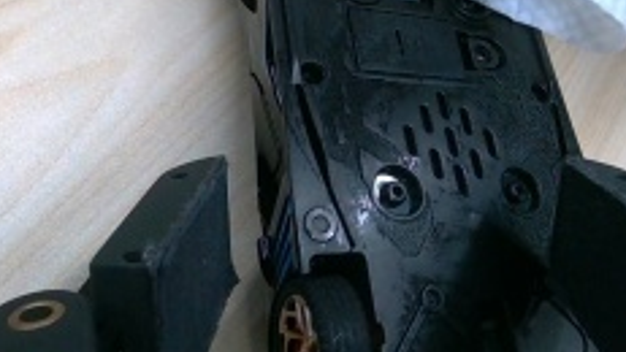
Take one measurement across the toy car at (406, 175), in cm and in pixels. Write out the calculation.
Real size ~ 5.8 cm
Opposite edges: (260, 214), (569, 133)
Size in pixels = sqrt((569 - 260)**2 + (214 - 133)**2) = 319 px
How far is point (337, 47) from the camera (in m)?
0.103
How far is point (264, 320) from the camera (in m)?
0.116
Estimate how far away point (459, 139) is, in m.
0.102
